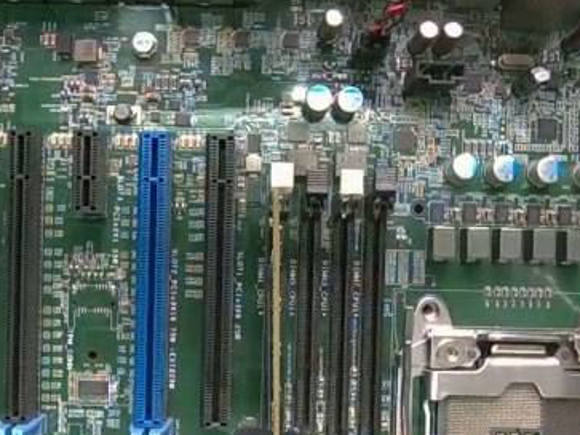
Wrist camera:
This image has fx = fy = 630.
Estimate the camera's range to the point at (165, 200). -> Somewhere near 0.190 meters.
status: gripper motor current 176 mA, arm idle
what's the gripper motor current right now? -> the gripper motor current is 176 mA.
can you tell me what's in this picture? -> it's a close view from above of a computer motherboard with black and blue expansion slots, memory slots, capacitors and part of a metal-framed cpu socket.
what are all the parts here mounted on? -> they're mounted on a green printed circuit board.
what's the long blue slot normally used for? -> plugging in an expansion card
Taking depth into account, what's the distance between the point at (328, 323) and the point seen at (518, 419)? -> Around 0.068 meters, point to point.
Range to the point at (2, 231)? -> Depth: 0.194 meters.
